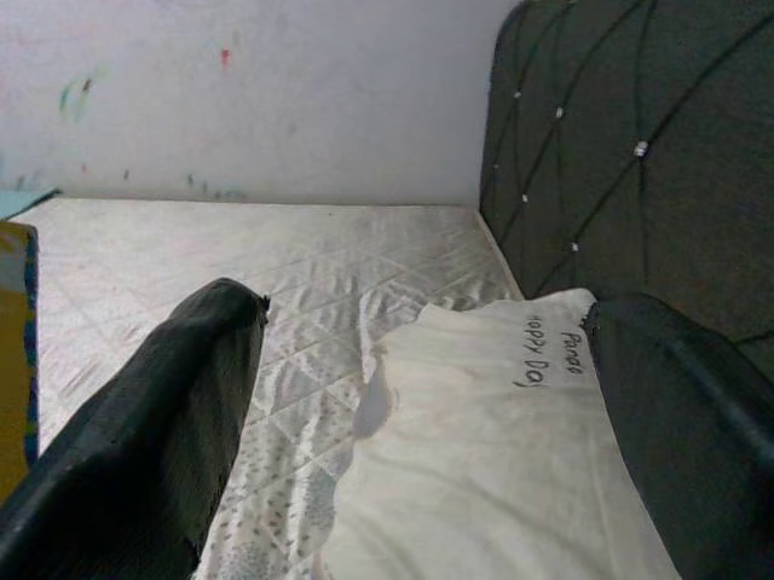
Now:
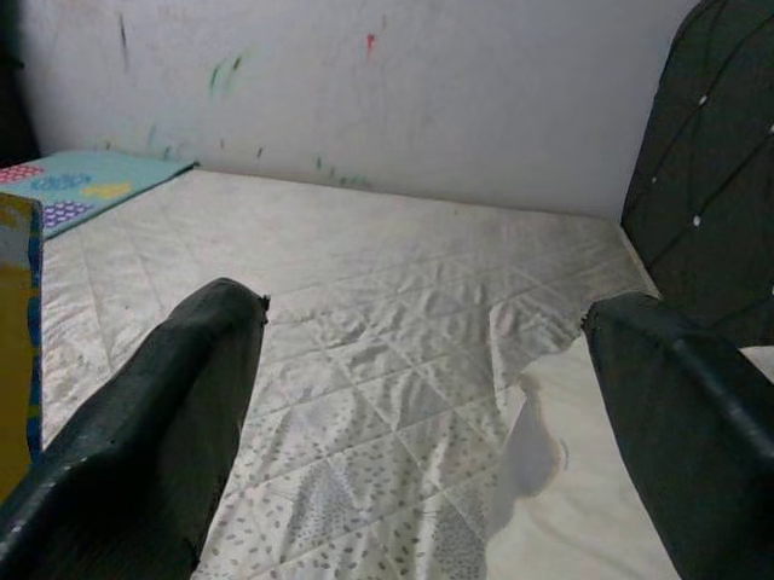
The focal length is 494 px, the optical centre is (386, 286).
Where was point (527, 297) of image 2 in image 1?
[394, 283]
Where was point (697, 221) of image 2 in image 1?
[525, 199]
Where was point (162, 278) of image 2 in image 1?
hidden
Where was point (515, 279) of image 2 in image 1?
[384, 268]
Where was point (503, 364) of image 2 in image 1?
[370, 343]
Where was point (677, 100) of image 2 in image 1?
[503, 96]
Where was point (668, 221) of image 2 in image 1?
[507, 201]
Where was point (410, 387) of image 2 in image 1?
[283, 375]
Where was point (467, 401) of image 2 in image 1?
[336, 380]
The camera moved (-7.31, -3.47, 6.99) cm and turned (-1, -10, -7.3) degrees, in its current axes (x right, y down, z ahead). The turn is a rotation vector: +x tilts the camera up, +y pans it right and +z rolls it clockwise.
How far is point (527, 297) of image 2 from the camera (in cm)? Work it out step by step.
In image 1: (394, 283)
Lens distortion: small
Without the rotation = (394, 283) rotated by (1, 10, 7.3) degrees = (482, 281)
Parallax in x = 482 − 527 = -45 px
Pixels from centre = 482 − 386 = 96 px
Depth = (focal length × move right − pixels from centre × move ahead) ÷ parallax = (494 × (-7.31) − 96 × 6.99) ÷ (-45) = (-3611.14 − 671.04) ÷ (-45) = -4282.18 ÷ (-45) = 95.2 cm
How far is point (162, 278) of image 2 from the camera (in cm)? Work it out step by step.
In image 1: hidden, so can't triangulate
Depth ≈ 93.8 cm
